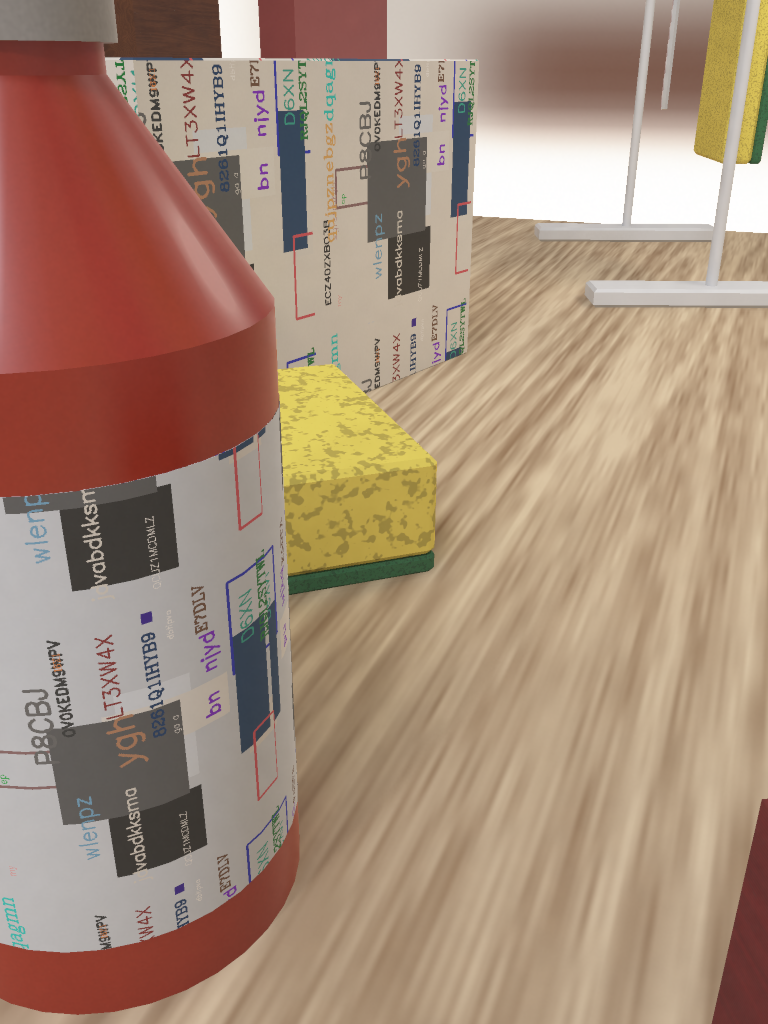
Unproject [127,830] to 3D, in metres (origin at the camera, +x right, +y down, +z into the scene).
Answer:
(-0.039, 0.049, 0.146)

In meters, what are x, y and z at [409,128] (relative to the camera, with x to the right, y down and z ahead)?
(0.012, -0.174, 0.433)

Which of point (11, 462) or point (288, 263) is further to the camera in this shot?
point (288, 263)

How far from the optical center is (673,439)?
40.6 cm

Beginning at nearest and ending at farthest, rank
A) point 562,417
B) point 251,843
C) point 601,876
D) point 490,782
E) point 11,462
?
point 11,462, point 251,843, point 601,876, point 490,782, point 562,417

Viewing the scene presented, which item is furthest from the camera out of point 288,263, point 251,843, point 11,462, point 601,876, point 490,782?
point 288,263

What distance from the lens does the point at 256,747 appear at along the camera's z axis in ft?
0.520

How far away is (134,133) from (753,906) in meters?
0.131

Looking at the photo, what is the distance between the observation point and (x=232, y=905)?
0.542 feet

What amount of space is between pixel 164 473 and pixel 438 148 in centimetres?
37.2

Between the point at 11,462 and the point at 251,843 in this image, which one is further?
the point at 251,843

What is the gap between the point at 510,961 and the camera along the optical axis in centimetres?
17.0

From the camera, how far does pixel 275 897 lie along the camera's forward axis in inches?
6.97

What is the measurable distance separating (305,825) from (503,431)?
246 millimetres

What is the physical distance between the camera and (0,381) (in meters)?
0.113

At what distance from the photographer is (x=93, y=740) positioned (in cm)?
13.7

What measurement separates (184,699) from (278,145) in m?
0.286

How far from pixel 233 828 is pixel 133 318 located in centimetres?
8.7

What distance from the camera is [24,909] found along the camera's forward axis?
0.150 meters

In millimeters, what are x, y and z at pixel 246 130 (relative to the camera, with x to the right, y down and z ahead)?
(-51, -143, 356)

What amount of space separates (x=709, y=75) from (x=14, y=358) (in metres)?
0.636

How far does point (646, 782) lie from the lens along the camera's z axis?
213mm
